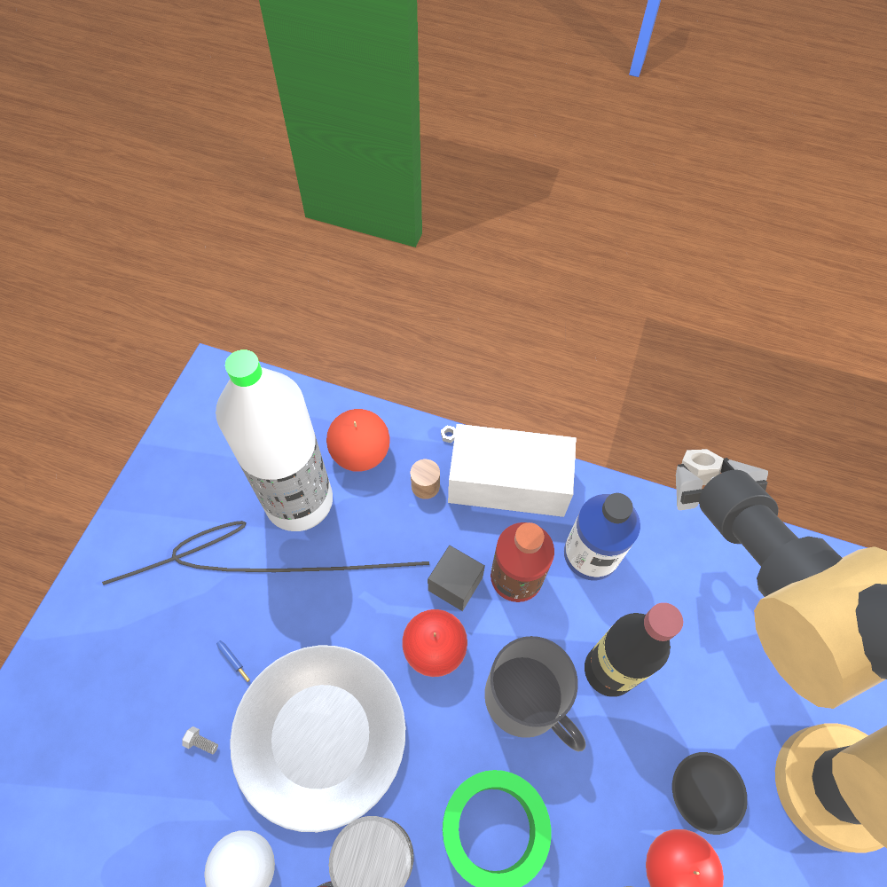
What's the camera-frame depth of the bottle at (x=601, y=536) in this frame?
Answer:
79.6 cm
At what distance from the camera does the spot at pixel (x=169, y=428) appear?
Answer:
98.8 cm
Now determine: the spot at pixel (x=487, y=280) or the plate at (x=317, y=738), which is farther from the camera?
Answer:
The spot at pixel (x=487, y=280)
